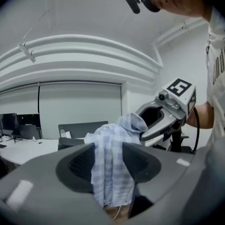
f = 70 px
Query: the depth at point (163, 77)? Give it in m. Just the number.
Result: 1.42
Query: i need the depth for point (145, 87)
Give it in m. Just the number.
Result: 1.58
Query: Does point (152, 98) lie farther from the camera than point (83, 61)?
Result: Yes
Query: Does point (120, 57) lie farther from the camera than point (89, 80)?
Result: No
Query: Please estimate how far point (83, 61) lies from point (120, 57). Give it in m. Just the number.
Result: 0.58
